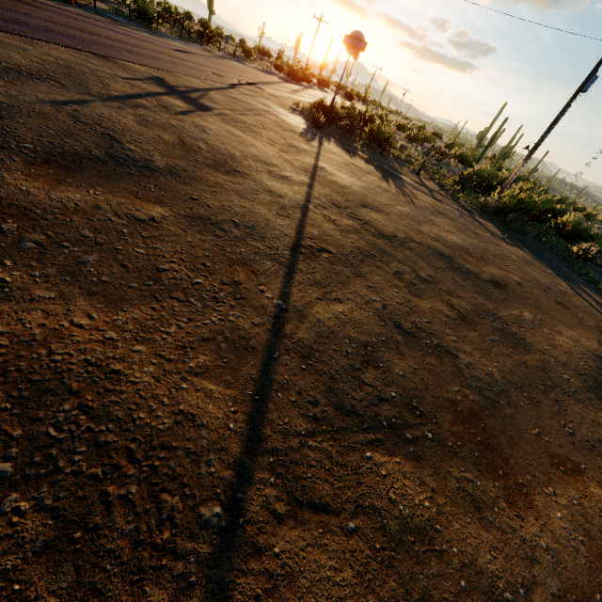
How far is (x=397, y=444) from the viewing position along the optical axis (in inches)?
126

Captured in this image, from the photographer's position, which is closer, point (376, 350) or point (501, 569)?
point (501, 569)

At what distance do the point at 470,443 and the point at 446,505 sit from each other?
99 cm

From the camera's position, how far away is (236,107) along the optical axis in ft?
40.9

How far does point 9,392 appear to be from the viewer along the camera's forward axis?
7.29 ft

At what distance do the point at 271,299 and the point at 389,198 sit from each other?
324 inches

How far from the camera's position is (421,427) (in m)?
3.50

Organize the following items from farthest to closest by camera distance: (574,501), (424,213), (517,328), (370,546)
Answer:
(424,213)
(517,328)
(574,501)
(370,546)

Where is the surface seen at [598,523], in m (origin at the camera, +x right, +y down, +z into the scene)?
(3.35, 2.50, 3.38)

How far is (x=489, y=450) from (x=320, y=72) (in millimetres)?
72825

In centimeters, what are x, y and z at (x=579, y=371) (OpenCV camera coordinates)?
(562, 141, 607)

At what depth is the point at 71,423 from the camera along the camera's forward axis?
221 centimetres

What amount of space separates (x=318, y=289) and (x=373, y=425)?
2.26 meters

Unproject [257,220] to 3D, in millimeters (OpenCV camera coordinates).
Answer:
(-821, -1509, 5648)

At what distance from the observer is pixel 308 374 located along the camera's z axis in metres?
3.45

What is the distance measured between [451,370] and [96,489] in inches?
174

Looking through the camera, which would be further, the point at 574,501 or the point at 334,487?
the point at 574,501

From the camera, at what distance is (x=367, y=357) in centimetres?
401

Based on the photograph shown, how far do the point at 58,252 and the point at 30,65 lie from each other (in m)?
6.87

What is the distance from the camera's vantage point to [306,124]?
16.1 metres

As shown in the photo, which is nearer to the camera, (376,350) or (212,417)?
(212,417)

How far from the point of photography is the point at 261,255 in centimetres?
492

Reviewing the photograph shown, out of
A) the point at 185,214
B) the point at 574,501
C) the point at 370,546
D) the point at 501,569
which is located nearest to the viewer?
the point at 370,546
